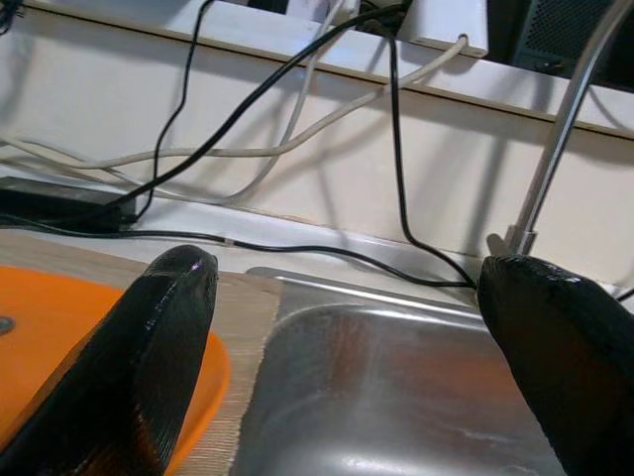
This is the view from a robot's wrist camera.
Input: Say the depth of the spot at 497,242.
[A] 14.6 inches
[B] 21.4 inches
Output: A
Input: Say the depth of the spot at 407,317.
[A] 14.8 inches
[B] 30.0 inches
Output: A
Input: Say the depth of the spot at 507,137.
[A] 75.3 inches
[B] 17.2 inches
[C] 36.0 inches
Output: B
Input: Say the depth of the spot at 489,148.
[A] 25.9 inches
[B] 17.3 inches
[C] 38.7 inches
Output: B
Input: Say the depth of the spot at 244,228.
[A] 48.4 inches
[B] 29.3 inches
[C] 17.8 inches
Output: C
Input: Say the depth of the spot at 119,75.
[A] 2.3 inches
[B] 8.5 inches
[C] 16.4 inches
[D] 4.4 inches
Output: C
